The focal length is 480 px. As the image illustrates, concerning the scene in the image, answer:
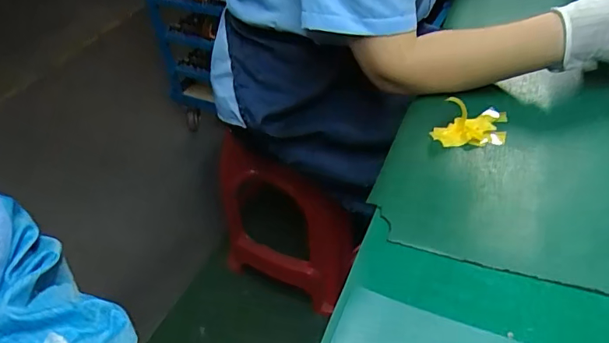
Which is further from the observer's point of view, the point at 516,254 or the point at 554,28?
the point at 554,28

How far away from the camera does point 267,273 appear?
3.847 feet

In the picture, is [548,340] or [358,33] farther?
[358,33]

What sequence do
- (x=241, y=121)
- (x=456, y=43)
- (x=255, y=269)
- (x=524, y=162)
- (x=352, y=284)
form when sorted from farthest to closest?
(x=255, y=269) → (x=241, y=121) → (x=456, y=43) → (x=524, y=162) → (x=352, y=284)

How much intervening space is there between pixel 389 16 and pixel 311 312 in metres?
0.84

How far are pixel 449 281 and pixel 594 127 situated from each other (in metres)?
0.29

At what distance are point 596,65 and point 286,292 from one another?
0.89 meters

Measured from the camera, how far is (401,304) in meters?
0.39

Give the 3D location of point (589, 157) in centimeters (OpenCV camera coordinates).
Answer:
(30.2, -1.4, 51.4)

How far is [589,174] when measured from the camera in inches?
19.56

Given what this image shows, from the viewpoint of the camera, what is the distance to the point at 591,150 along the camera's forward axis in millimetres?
523

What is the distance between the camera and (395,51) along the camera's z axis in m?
0.59

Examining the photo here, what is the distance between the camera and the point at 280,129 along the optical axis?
779 mm

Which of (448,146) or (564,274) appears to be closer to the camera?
(564,274)

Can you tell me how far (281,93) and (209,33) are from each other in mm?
856

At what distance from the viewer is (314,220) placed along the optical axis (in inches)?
40.04

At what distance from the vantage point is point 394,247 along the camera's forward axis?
1.436 ft

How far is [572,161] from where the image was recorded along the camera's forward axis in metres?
0.51

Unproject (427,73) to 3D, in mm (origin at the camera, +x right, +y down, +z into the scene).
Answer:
(151, -121, 598)

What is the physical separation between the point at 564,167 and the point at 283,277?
2.507ft

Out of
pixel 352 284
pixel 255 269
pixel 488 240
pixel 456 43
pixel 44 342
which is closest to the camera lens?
pixel 44 342

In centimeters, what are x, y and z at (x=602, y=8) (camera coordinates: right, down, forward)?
(33.4, -18.2, 54.2)

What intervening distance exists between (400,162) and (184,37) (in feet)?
4.11
